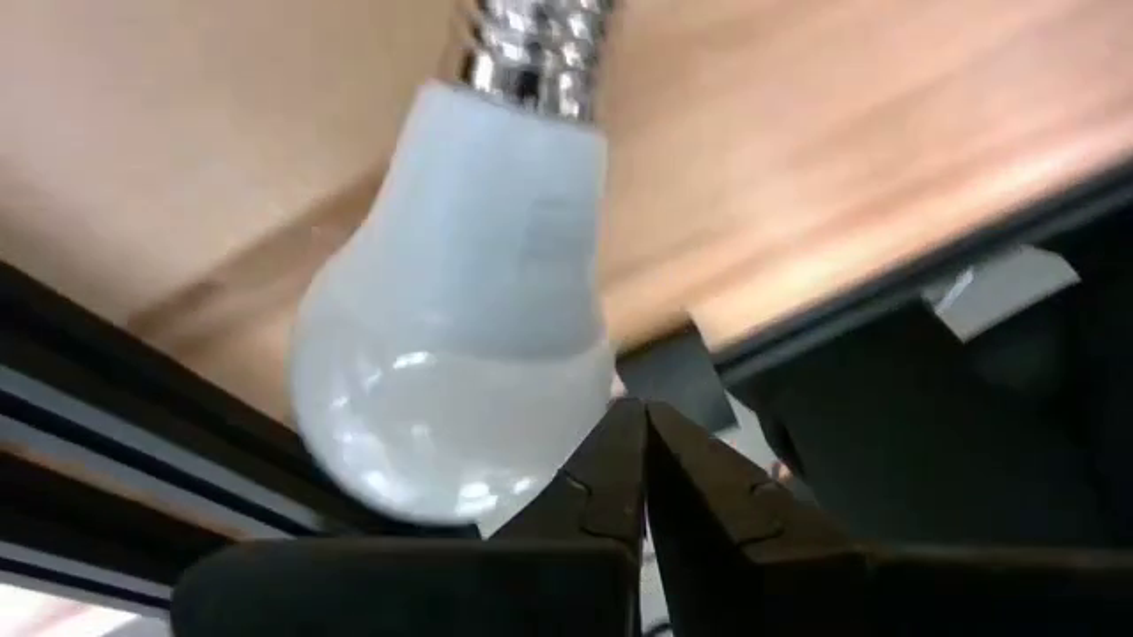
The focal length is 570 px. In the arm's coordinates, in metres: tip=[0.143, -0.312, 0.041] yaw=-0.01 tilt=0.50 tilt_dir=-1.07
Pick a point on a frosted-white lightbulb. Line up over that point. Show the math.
Frosted-white lightbulb: at (464, 337)
Spot straight below the gripper: (561, 266)
Offset right in the image: about -0.026 m
Offset up in the image: about 0.012 m (as if seen from straight overhead; perspective puts the point's pixel below the landing spot)
Image right, in the arm's axes = (cos(yaw), sin(yaw)) = (cos(-0.01), sin(-0.01)) = (1.000, -0.010)
Image up, in the arm's axes = (-sin(yaw), cos(yaw)) = (0.010, 1.000)
Move = offset right * image right + offset up * image up = -0.026 * (1.000, -0.010) + 0.012 * (0.010, 1.000) = (-0.026, 0.012) m
Goal = tip + move = (0.143, -0.312) + (-0.026, 0.012) = (0.117, -0.300) m
Length of the move = sqrt((-0.026)^2 + 0.012^2) = 0.029 m
Lined up already (within 0.02 m)? 0.029 >= 0.02, so no
